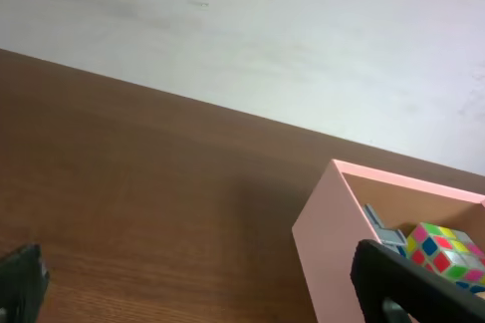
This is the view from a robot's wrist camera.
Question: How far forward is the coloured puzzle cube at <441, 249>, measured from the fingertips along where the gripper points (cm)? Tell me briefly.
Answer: Roughly 17.1 centimeters ahead of the tips.

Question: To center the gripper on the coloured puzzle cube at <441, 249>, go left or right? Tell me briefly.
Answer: My answer: right.

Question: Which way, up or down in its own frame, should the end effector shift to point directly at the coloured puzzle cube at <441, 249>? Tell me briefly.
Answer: It's down in the gripper's frame.

